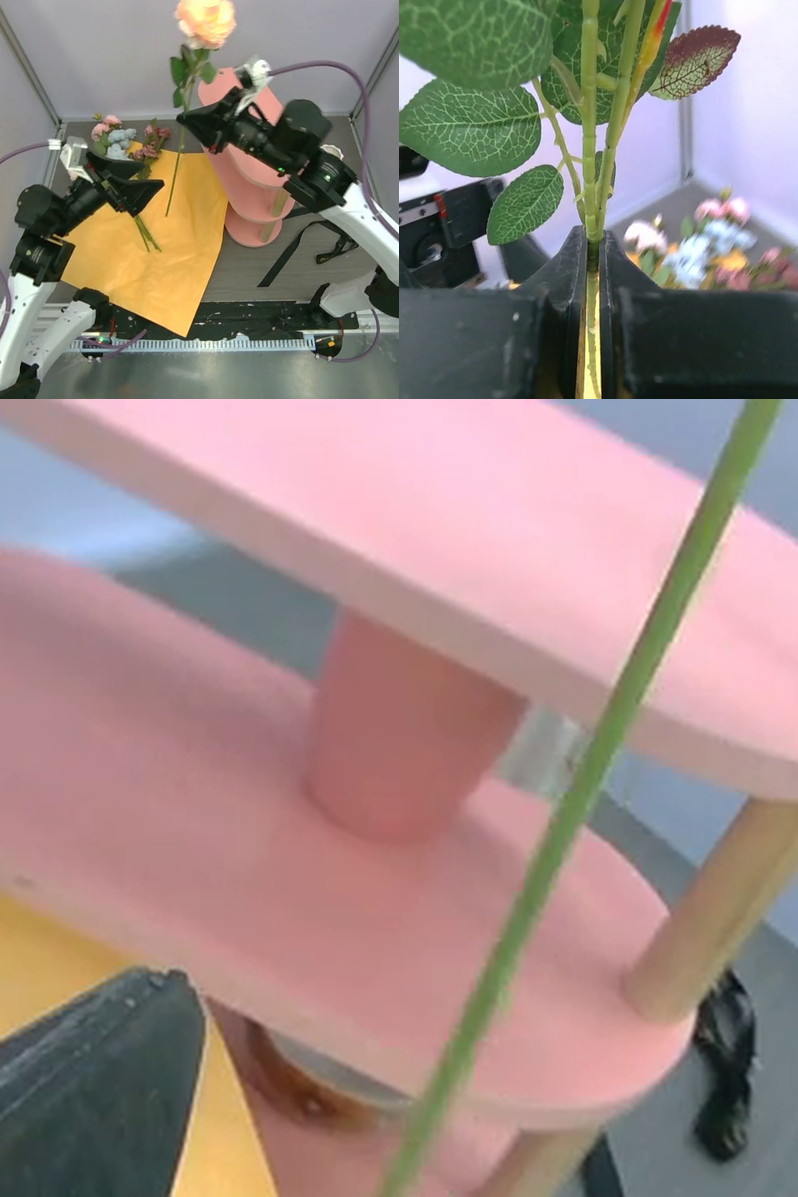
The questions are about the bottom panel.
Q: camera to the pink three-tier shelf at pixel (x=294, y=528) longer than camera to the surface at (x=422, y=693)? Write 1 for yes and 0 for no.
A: 0
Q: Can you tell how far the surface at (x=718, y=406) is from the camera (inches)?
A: about 33 in
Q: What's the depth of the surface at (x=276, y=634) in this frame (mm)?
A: about 949 mm
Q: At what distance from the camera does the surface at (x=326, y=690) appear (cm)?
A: about 48 cm
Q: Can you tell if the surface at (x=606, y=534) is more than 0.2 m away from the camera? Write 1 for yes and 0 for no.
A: 1
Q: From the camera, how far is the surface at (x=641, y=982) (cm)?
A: about 48 cm
